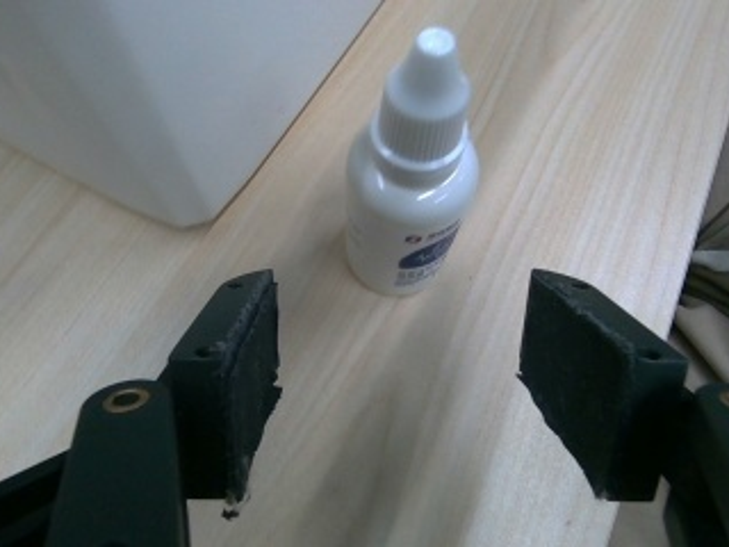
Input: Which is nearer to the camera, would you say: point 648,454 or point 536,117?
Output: Point 648,454.
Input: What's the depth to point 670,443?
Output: 0.071 m from the camera.
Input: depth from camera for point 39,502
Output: Depth: 0.063 m.
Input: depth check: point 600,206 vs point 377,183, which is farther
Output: Looks like point 600,206.
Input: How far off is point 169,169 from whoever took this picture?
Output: The depth is 0.124 m.
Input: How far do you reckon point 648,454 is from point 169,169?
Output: roughly 0.117 m
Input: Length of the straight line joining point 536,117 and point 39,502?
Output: Roughly 0.183 m in a straight line.
